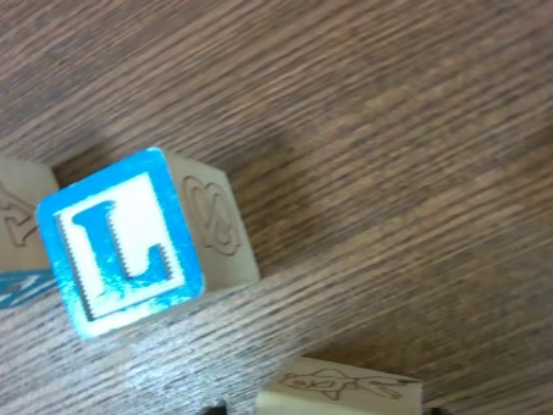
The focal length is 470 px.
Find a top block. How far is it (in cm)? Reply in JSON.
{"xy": [149, 247], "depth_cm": 9.0}
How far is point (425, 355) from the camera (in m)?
0.110
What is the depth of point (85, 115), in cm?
12.6
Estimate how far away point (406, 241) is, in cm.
11.0
